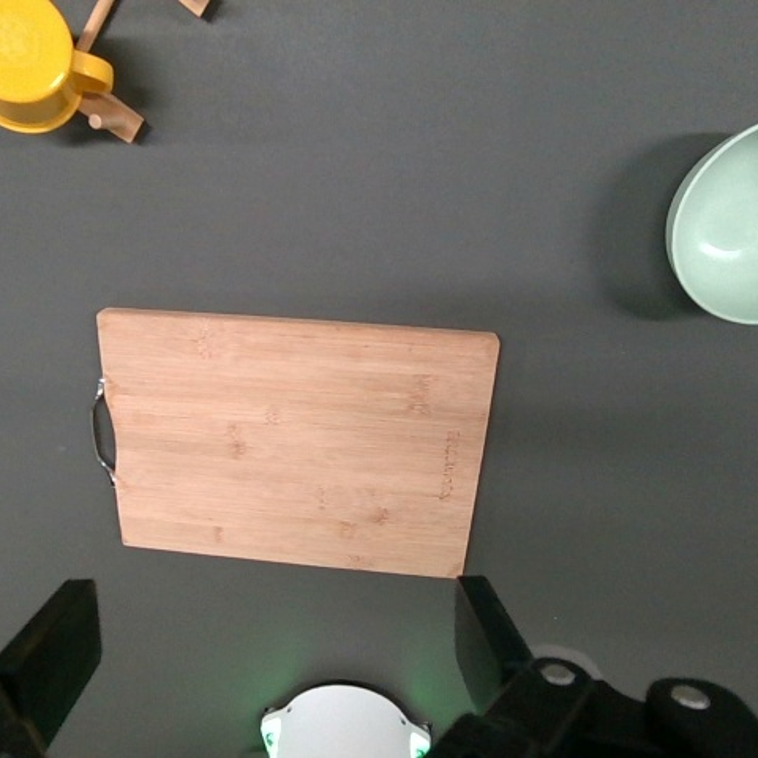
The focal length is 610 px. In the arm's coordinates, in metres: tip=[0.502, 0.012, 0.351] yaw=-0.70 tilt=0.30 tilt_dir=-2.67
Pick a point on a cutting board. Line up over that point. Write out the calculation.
Cutting board: pixel (315, 442)
Going straight down, the gripper lands at: (356, 305)
Gap right in the image ≈ -0.034 m
Gap up in the image ≈ -0.121 m
Image right, in the arm's axes = (cos(yaw), sin(yaw)) = (cos(-0.70), sin(-0.70)) = (0.765, -0.644)
Image up, in the arm's axes = (-sin(yaw), cos(yaw)) = (0.644, 0.765)
Move = gap right · image right + gap up · image up = -0.034 · (0.765, -0.644) + (-0.121) · (0.644, 0.765) = (-0.104, -0.071) m
New position = tip + move = (0.502, 0.012) + (-0.104, -0.071) = (0.398, -0.059) m
Distance to move = √((-0.104)² + (-0.071)²) = 0.126 m
Lined up before moving (within 0.02 m)? 0.126 ≥ 0.02, so no
